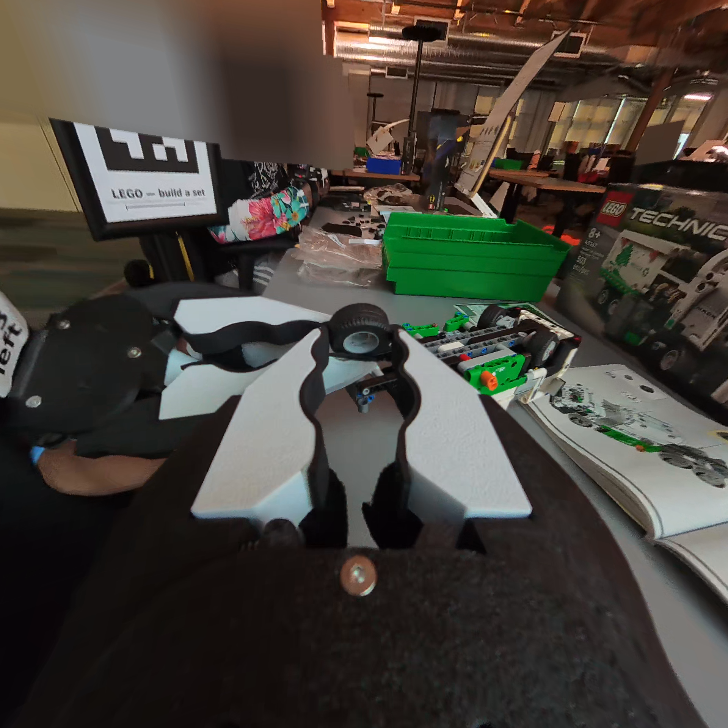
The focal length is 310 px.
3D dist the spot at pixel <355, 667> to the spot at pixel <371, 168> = 123 in
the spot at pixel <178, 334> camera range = 7 in
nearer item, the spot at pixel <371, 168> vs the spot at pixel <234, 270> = the spot at pixel <234, 270>
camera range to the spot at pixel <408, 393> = 4 in
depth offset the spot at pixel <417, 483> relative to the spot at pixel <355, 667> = 1 in
